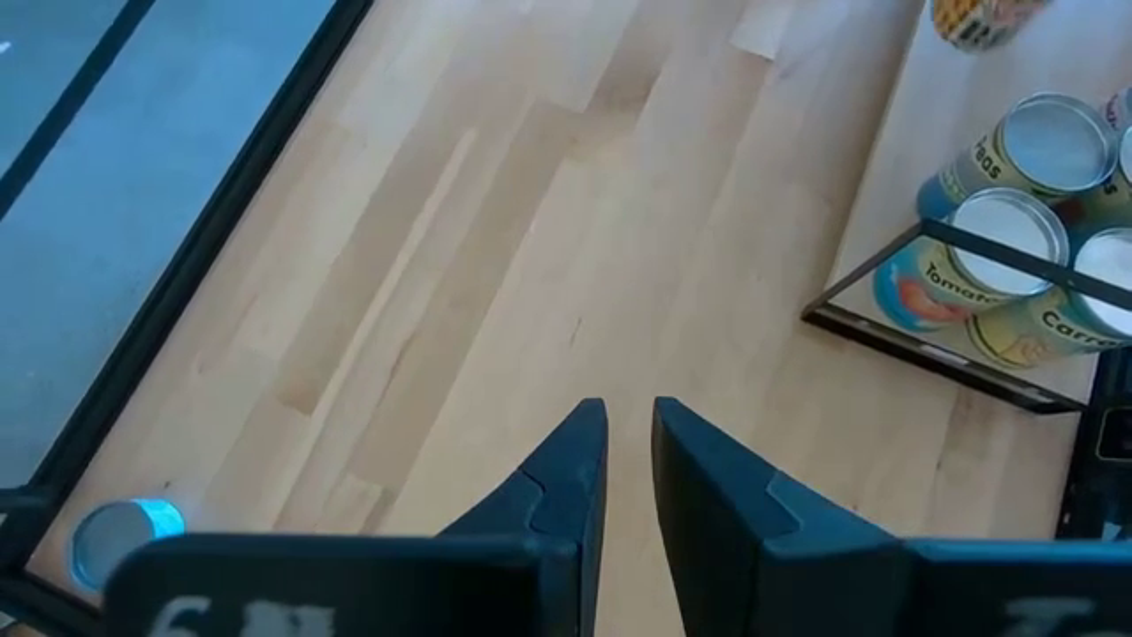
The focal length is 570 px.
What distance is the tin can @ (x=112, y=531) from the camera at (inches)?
About 16.3 in.
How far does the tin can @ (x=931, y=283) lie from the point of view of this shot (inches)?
About 14.4 in.
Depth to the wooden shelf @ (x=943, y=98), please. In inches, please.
About 18.7 in.
